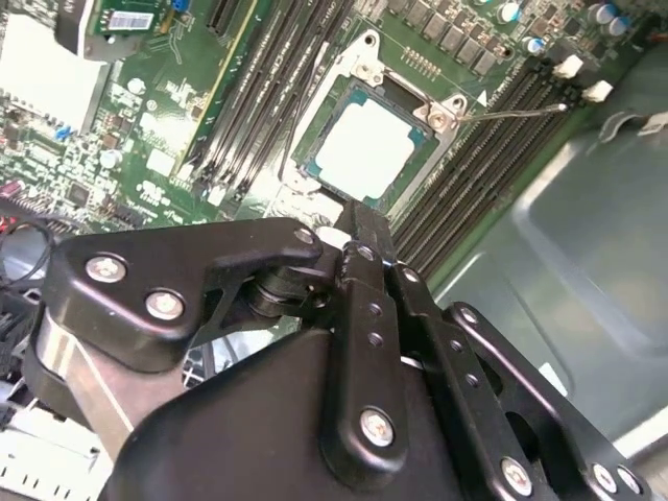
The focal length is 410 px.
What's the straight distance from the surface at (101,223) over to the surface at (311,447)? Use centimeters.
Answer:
24.7 cm
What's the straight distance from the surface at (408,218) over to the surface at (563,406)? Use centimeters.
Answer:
16.1 cm
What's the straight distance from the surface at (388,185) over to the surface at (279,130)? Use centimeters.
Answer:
6.8 cm
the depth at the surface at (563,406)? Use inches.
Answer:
3.8 in
